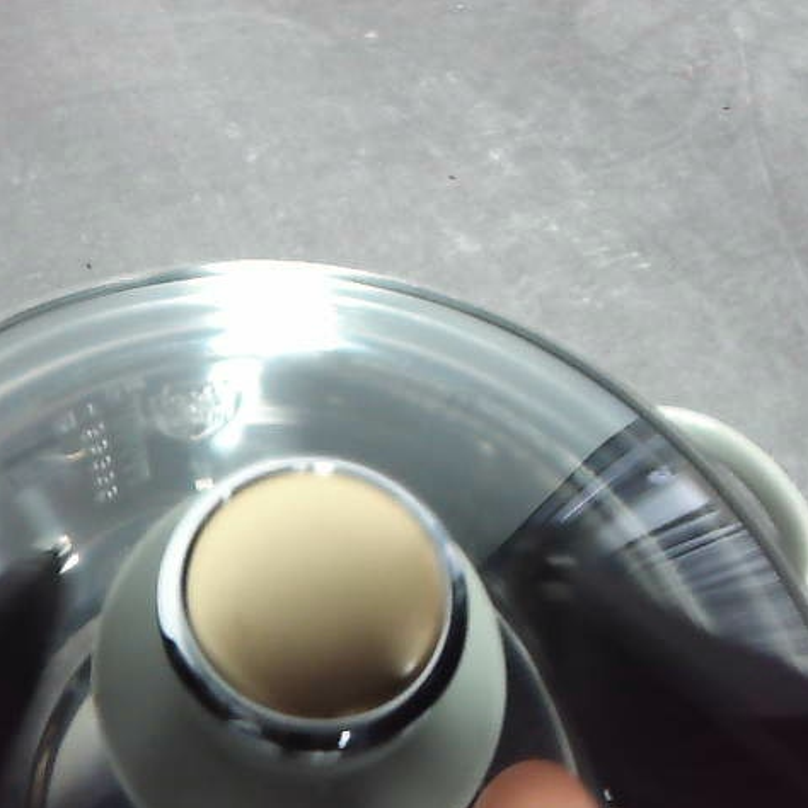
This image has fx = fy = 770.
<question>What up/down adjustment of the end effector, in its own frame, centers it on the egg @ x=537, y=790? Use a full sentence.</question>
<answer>Aligning the fingers with the egg @ x=537, y=790, as seen in the wrist camera, takes a vertical move of 9.3 centimeters down.</answer>
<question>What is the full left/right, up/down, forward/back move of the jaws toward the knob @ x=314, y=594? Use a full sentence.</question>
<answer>For the jaws to reach the knob @ x=314, y=594, they need to travel 0.2 centimeters to the right, 0.9 centimeters up and 1.3 centimeters back.</answer>
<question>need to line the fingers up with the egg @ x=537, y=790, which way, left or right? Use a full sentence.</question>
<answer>To reach the egg @ x=537, y=790, the hand has to go right.</answer>
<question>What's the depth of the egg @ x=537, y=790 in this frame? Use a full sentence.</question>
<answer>The distance between the lens and the egg @ x=537, y=790 is 20.2 centimeters.</answer>
